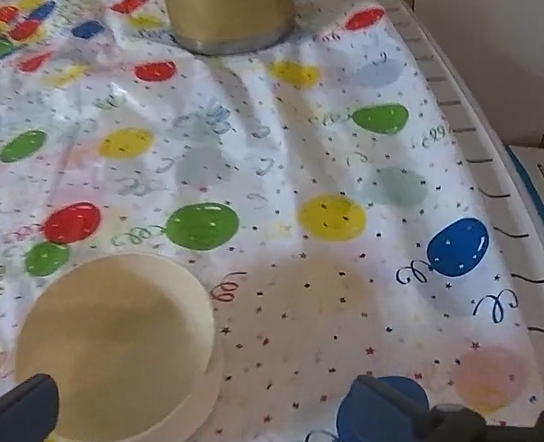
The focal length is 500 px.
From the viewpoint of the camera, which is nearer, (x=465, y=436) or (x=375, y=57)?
(x=465, y=436)

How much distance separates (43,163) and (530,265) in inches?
15.66

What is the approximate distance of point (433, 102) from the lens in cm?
39.0

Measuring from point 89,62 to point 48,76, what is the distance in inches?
1.92

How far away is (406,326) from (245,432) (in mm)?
111

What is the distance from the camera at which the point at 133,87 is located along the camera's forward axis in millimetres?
453

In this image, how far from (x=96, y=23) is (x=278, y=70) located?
26.2 centimetres

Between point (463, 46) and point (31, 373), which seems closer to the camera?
point (31, 373)

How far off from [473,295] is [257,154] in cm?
19.3

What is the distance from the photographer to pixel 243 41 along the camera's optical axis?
1.594 ft

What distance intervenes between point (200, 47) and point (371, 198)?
260mm

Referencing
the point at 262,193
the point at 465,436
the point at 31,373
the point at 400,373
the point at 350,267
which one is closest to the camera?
the point at 465,436

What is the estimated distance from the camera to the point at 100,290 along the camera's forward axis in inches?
10.59

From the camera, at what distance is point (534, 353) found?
0.845 feet

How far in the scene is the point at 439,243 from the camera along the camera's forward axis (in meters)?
0.319

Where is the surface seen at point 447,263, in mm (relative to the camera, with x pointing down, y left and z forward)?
(25, -113, 308)

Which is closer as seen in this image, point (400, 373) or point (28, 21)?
point (400, 373)

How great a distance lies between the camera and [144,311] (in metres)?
0.279

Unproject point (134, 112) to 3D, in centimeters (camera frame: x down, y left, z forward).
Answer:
(-10.2, 12.4, 44.0)

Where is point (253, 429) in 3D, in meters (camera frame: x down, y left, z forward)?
(0.111, 0.008, 0.250)

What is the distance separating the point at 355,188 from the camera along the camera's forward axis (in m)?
0.356

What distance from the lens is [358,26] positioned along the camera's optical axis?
0.486m

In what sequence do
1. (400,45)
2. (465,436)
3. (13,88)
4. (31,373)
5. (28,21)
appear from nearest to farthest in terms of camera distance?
1. (465,436)
2. (31,373)
3. (400,45)
4. (13,88)
5. (28,21)
